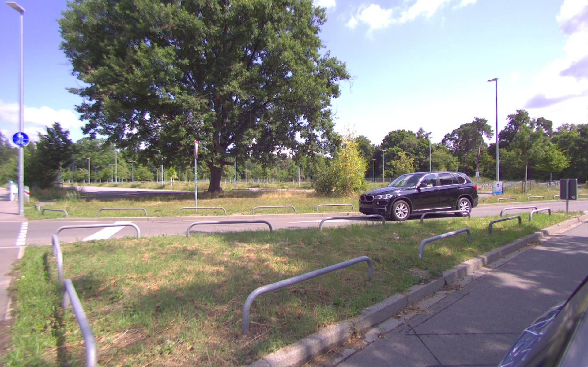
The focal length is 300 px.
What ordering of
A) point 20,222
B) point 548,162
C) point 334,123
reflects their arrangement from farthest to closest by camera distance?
point 548,162, point 334,123, point 20,222

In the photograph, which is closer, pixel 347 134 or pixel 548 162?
pixel 347 134

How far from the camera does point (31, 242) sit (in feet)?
21.6

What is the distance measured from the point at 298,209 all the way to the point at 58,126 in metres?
26.6

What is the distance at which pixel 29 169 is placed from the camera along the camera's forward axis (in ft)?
91.2

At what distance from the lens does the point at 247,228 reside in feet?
29.3

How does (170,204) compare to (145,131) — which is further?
(145,131)

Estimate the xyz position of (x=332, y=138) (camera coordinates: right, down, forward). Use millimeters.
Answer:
(3333, -3109, 23749)

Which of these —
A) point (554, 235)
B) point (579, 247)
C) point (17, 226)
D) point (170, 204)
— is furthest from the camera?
point (170, 204)

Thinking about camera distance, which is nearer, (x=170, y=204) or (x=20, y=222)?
(x=20, y=222)

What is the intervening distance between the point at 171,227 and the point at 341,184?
15.4 meters

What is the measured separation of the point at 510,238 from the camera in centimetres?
628

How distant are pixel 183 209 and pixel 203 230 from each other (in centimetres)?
552

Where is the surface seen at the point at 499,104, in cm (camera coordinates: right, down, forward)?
(1535, -532, 2227)

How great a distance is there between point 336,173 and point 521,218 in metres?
14.3

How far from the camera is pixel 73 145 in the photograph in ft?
95.5

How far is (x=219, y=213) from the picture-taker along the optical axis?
1246cm

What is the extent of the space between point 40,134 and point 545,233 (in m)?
35.0

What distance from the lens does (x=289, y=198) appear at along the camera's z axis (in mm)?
20375

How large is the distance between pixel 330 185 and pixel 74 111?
1901cm

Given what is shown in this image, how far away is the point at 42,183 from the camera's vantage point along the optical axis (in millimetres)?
28371

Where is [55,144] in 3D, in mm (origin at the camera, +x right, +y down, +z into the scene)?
(-21475, -3173, 27859)

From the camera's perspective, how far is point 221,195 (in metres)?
22.9
